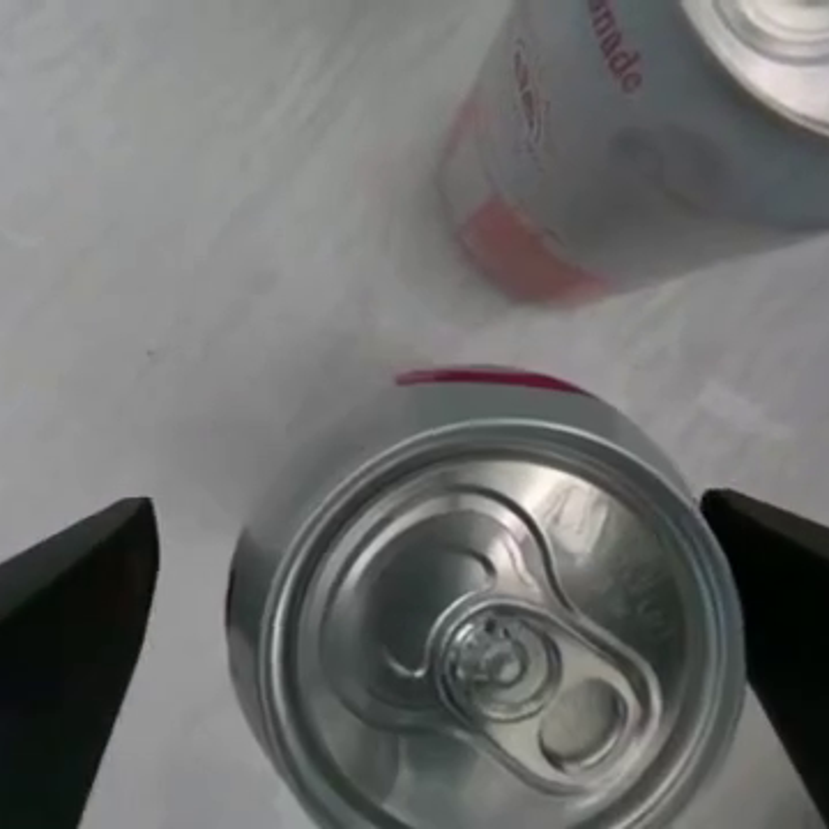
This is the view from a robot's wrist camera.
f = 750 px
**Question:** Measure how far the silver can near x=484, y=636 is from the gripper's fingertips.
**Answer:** 1.5 centimeters, roughly.

